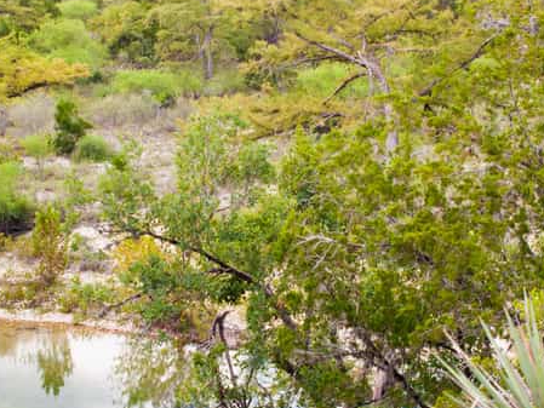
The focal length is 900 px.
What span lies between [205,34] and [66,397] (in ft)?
100.0

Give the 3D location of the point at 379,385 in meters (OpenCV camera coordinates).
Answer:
(1.36, 2.30, 11.47)

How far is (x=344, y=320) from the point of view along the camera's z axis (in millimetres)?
11233

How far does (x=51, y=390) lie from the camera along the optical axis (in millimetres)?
21928

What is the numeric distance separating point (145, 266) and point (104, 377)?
12.5 metres

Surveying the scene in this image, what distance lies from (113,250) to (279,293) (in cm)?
1691

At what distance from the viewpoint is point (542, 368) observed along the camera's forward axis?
455 centimetres

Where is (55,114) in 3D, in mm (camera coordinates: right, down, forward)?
(-9394, -3874, 38898)

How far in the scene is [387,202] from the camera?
11.1 meters

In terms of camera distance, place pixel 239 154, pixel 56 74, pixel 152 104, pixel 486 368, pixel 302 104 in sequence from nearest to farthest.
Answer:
pixel 486 368, pixel 239 154, pixel 56 74, pixel 302 104, pixel 152 104

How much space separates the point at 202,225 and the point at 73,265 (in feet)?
64.3

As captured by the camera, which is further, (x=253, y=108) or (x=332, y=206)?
(x=253, y=108)

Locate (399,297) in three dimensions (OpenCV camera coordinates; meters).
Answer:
(1.50, 1.10, 10.71)

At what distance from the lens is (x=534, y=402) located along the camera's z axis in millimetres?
4719

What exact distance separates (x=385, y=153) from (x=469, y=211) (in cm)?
141

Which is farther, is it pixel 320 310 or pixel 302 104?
pixel 302 104

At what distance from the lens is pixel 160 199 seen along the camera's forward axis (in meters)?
11.1

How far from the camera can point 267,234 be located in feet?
36.4

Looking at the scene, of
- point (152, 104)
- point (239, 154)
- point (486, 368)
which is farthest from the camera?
point (152, 104)

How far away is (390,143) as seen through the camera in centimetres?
2292

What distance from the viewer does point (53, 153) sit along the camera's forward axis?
3680cm

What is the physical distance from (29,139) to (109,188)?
81.5ft
